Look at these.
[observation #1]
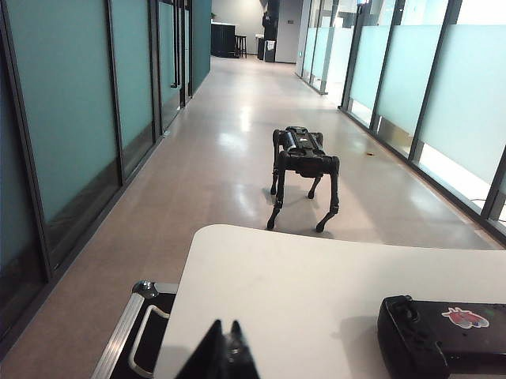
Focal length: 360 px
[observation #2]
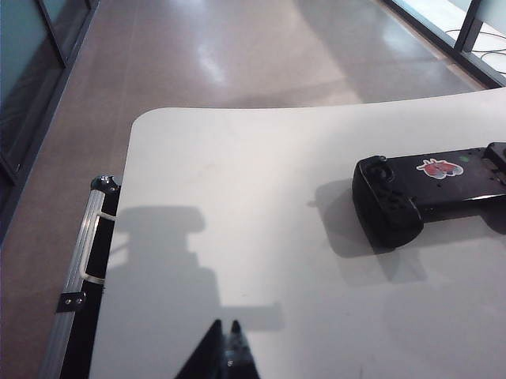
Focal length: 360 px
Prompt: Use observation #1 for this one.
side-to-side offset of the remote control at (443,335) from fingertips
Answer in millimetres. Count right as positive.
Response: 201

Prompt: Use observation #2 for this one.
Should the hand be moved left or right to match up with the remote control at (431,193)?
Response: right

